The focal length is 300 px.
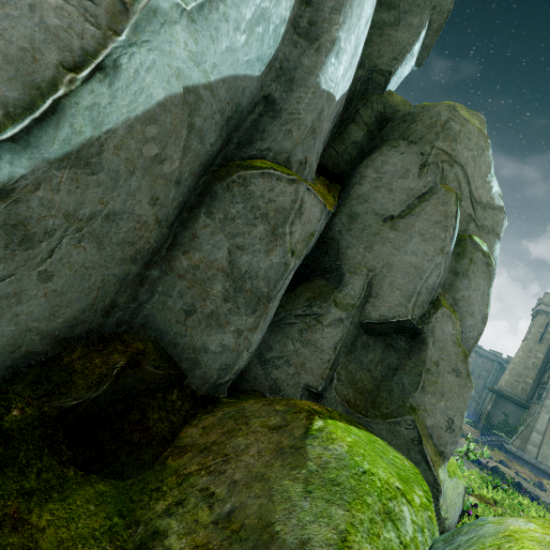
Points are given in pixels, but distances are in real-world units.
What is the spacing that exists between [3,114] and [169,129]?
1.32 metres

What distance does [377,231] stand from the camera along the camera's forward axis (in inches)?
243

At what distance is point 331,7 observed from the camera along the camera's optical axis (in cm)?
453

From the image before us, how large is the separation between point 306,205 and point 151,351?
10.0 feet

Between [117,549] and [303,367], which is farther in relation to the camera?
[303,367]

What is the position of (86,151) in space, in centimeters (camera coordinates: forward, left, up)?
(255, 157, 104)

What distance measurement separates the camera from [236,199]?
167 inches

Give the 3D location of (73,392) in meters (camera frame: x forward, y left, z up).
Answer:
(3.19, 2.07, -1.21)

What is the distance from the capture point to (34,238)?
262 cm

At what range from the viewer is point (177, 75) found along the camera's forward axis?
291 centimetres

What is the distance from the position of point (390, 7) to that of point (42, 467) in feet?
36.5

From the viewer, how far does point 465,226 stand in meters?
6.61

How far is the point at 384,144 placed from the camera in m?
7.23

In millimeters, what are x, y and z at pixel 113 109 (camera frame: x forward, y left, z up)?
(2529, 1349, 1386)

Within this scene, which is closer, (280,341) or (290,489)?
(290,489)

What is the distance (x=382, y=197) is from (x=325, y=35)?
325cm

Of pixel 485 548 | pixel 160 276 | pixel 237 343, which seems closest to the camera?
pixel 485 548

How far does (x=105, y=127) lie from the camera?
2560 millimetres

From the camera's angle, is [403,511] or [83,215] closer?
[403,511]

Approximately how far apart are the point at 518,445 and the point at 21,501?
114ft

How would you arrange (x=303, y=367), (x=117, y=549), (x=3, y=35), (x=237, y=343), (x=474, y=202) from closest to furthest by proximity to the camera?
(x=3, y=35)
(x=117, y=549)
(x=237, y=343)
(x=303, y=367)
(x=474, y=202)

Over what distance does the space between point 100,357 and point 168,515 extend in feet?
5.89

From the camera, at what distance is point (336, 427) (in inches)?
131
